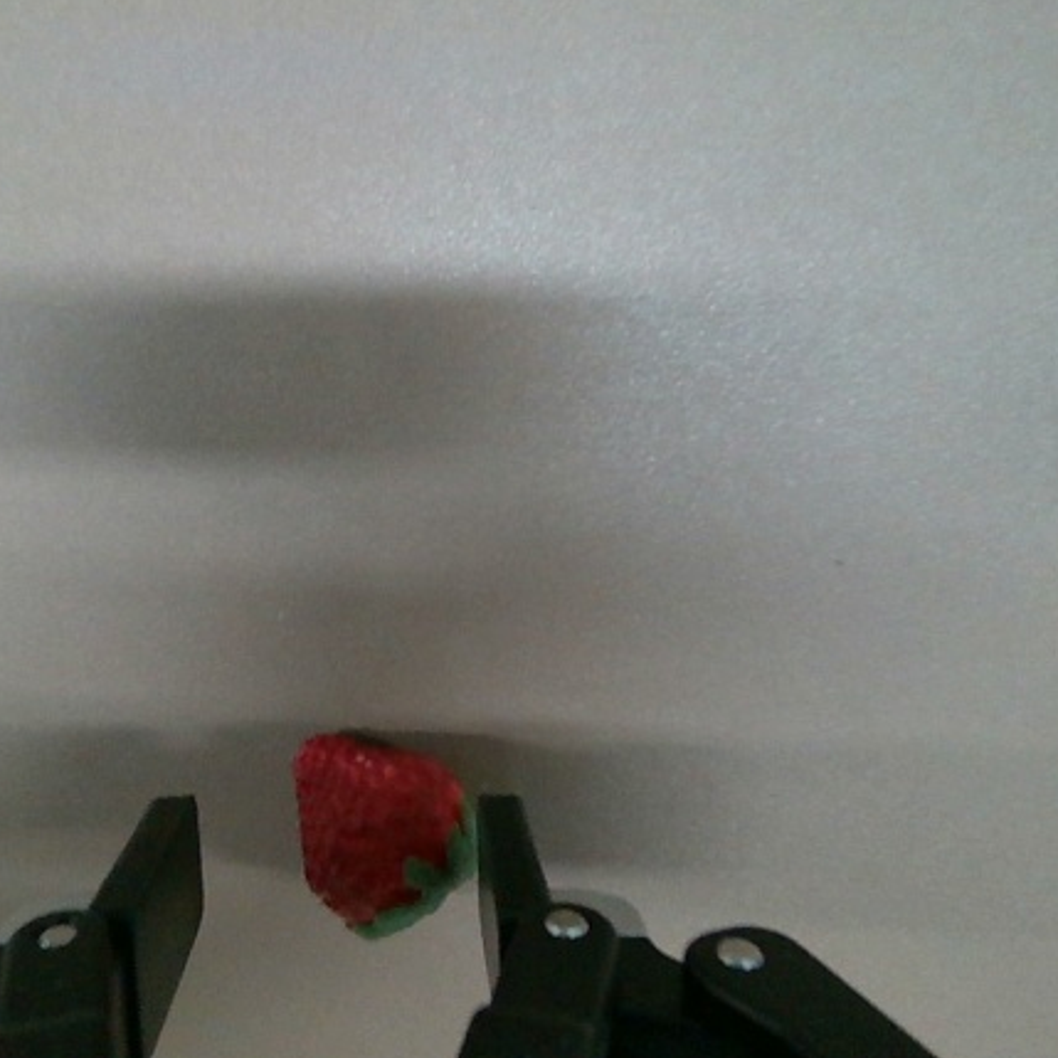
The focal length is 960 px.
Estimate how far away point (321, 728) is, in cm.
18.1
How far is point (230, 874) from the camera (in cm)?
18.7
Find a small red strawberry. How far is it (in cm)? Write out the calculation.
Location: (385, 817)
Edge pixels: (377, 741), (396, 928)
Apparent span = sqrt((396 - 377)^2 + (928 - 741)^2) = 188 px
Physical span ≈ 3.1 cm
Distance from the camera = focal length * physical span / apparent span = 960 * 3.1 / 188 = 15.8 cm
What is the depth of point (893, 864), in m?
0.175
